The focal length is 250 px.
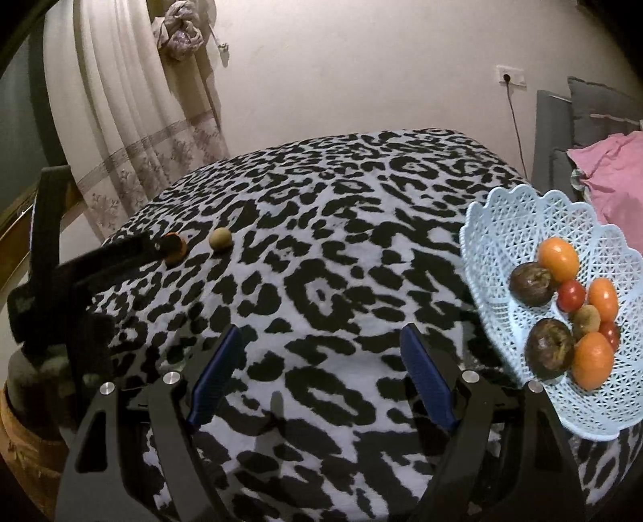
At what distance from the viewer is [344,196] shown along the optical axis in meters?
0.295

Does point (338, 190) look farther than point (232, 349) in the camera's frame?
Yes

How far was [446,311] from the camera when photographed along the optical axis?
15.9 centimetres

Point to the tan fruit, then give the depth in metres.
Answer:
[220,239], 0.264 metres

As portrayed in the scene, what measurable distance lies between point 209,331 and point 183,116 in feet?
4.043

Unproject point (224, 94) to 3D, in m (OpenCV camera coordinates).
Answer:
(-0.498, -0.896, 1.018)

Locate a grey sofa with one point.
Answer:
[562,131]

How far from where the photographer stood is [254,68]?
35.73 inches

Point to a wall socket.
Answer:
(513, 72)

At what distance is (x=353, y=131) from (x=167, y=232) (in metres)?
1.017

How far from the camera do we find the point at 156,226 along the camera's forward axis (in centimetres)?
36.0

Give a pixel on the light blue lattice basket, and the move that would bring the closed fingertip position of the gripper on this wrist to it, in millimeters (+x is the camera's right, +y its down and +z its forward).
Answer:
(506, 224), offset (161, -70, 37)

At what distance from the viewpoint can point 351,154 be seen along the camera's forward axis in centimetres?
40.5

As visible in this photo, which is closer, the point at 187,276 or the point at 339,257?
the point at 339,257

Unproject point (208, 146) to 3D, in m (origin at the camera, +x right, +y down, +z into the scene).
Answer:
(-0.602, -0.642, 1.150)

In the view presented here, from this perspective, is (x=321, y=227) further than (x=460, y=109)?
No

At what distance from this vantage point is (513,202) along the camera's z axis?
0.536 feet

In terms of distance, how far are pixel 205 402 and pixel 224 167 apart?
21.45 inches

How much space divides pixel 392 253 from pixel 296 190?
176mm

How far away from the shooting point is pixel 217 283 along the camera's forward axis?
0.234 metres

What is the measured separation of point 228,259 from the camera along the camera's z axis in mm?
260
